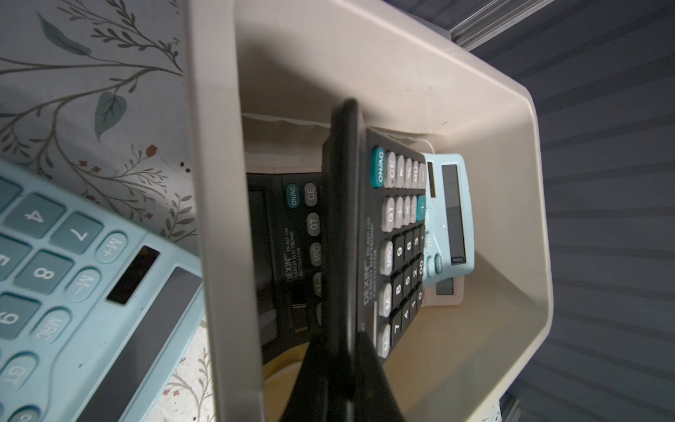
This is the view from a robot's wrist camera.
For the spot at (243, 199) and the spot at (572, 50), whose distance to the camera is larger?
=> The spot at (572, 50) is further.
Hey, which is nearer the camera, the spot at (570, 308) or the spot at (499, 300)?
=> It looks like the spot at (499, 300) is nearer.
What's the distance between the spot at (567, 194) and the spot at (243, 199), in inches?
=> Roughly 21in.
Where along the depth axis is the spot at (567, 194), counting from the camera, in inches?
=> It's about 15in away.
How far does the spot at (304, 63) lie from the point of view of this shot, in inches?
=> 5in, roughly.
